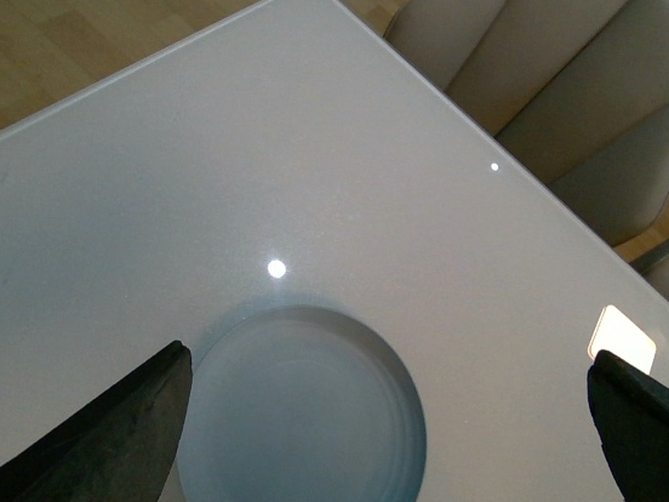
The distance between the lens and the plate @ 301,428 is 381 mm.
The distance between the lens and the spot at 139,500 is 81 mm.
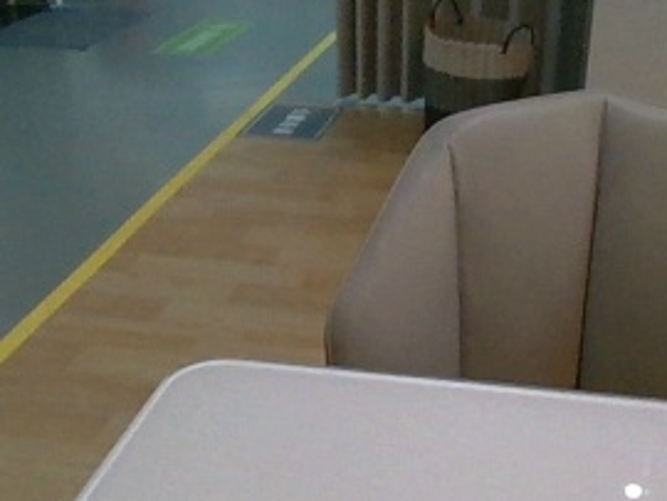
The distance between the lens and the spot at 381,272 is 904 mm.
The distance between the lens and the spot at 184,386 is 818 mm.
